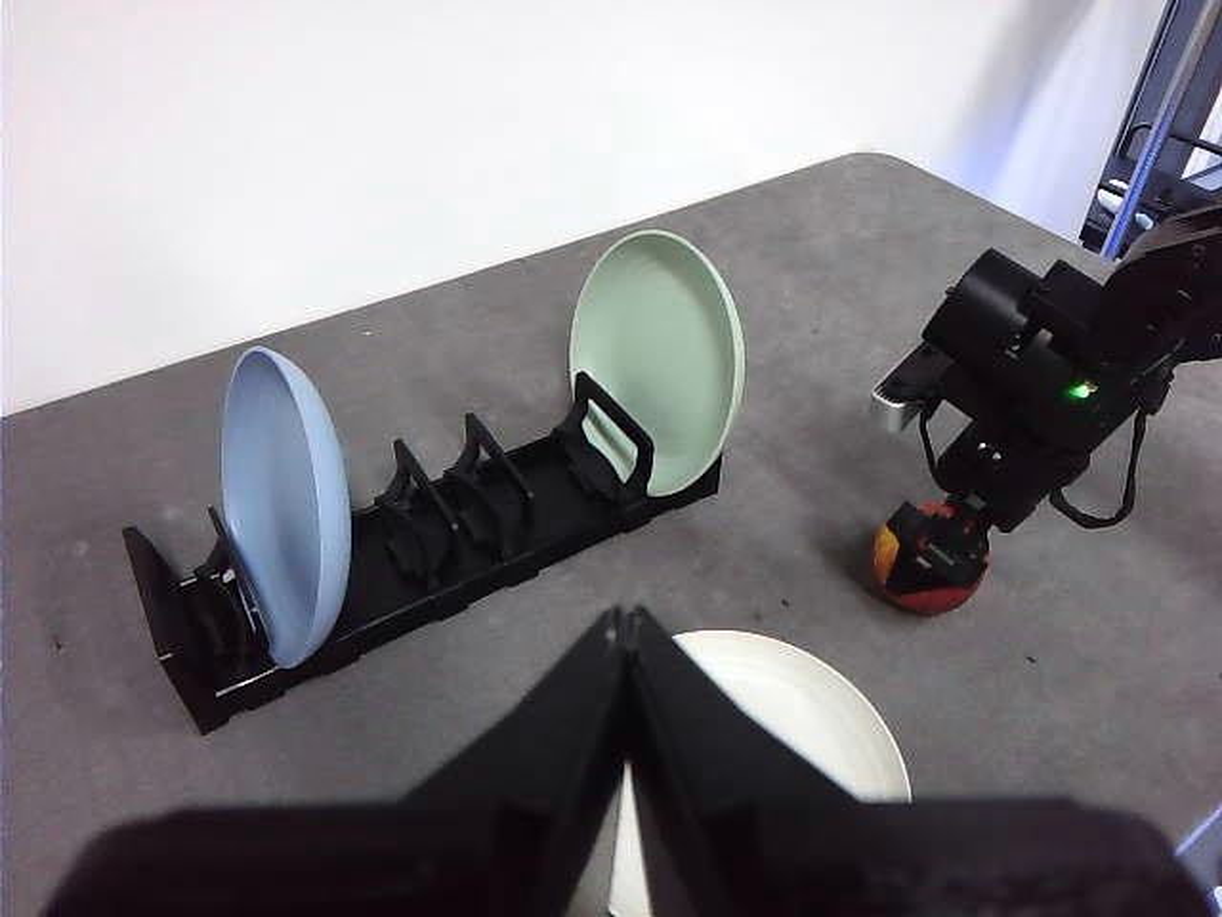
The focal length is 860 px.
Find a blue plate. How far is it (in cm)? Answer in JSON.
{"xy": [281, 459], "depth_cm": 57.7}
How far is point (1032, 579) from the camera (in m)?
0.64
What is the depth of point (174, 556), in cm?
64.5
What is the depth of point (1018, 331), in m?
0.45
